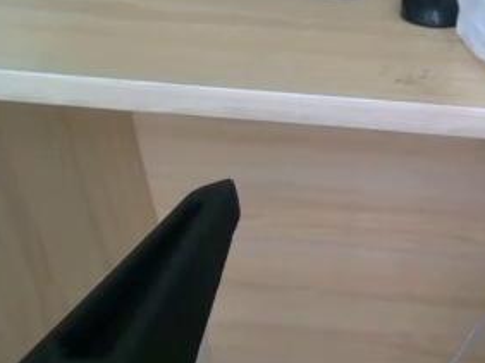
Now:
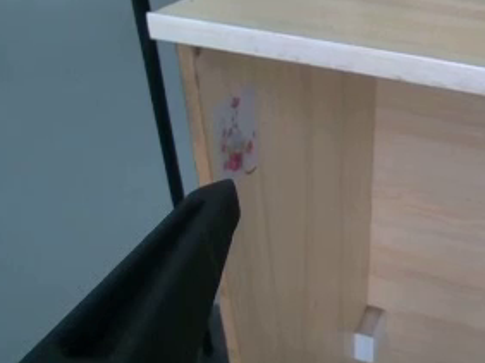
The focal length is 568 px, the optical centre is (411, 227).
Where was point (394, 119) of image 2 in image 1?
[152, 121]
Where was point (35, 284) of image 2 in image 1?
out of view
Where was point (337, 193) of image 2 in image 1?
[82, 208]
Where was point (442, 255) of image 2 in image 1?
[243, 256]
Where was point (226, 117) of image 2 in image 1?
out of view
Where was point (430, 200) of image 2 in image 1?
hidden
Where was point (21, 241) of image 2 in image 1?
out of view
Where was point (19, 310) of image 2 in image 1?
out of view
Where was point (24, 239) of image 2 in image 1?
out of view
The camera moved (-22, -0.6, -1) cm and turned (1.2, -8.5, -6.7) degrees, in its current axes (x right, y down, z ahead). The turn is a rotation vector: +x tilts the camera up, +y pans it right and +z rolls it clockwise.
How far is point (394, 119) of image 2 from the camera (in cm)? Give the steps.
Same point in image 1: (152, 121)
Lens distortion: small
Without the rotation = (152, 121) rotated by (-1.2, 8.5, 6.7) degrees = (261, 115)
Shift in x = 261 - 394 = -133 px
Pixels from centre = 261 - 411 = -150 px
Depth = (focal length * move right - pixels from centre * move ahead) / shift = (568 * (-22) - (-150) * (-1)) / (-133) = (-12496 - 150) / (-133) = -12646 / (-133) = 95.1 cm
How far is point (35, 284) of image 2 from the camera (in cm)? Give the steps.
Same point in image 1: out of view, so can't triangulate
Estimated depth: about 152.6 cm
